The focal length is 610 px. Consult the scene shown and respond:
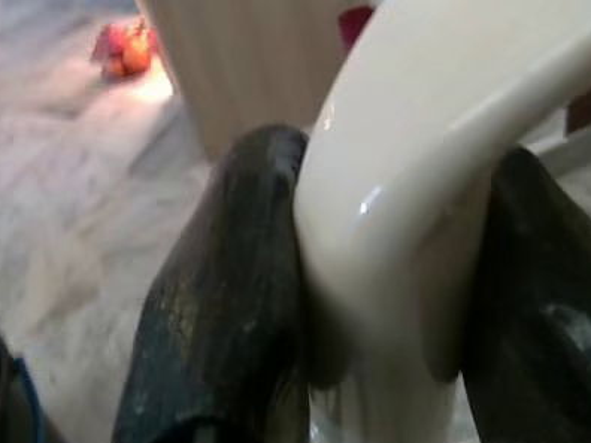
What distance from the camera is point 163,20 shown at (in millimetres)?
1148

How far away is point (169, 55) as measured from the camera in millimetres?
1203

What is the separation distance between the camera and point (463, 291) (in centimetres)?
6.8

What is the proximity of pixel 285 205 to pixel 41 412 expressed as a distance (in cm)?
81.9

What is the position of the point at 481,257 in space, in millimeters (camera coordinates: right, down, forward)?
(20, 4, 67)

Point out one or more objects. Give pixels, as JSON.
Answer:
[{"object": "curved cream dustpan handle", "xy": [493, 18]}]

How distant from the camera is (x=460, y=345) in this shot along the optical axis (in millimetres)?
76

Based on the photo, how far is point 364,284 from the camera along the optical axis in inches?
2.45

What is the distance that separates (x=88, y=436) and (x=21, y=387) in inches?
9.49

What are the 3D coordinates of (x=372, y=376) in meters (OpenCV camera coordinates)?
(0.009, 0.018, 0.074)

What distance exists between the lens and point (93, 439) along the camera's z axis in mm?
972

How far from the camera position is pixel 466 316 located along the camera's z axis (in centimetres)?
7.2

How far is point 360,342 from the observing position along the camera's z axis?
2.72 inches
